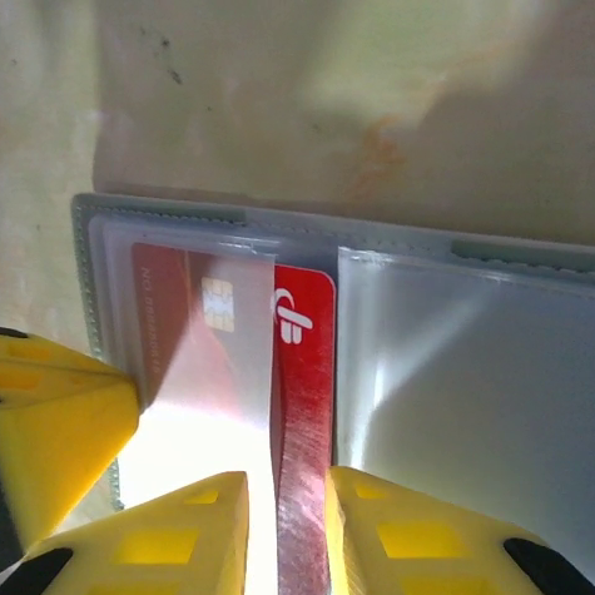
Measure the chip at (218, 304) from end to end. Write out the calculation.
Actual size ~ 1.1 cm
Endpoints: (218, 279), (218, 330)
Size in the image = 330 - 279 = 51 px
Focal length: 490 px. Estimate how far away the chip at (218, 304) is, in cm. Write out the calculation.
Distance from the camera = focal length * actual size / size in the image = 490 * 1.1 / 51 = 10.6 cm
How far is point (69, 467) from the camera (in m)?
0.109
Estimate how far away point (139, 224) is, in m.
0.117
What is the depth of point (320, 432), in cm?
9.9
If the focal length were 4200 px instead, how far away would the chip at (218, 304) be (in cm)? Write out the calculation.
Distance from the camera = focal length * actual size / size in the image = 4200 * 1.1 / 51 = 90.6 cm
